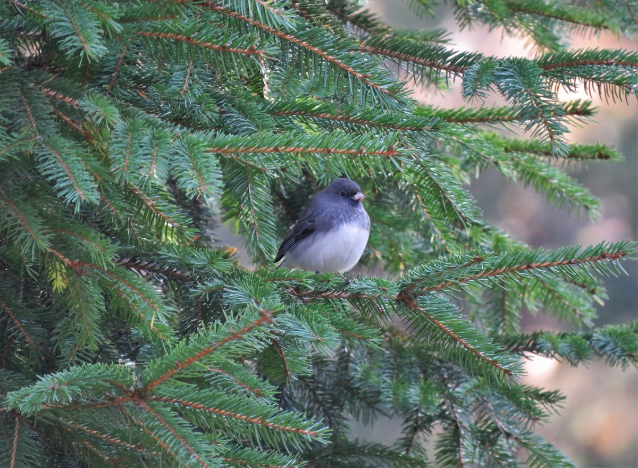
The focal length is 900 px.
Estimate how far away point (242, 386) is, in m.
0.463
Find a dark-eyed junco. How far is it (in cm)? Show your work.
Location: (328, 231)
Edges: (299, 267), (360, 189)
Size in pixels = sqrt((360 - 299)^2 + (267 - 189)^2) = 99 px
Real size: about 8.0 cm
Distance from the camera = focal length * real size / size in pixels = 900 * 8.0 / 99 = 72.7 cm
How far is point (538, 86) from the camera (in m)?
0.525
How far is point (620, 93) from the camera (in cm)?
52.9
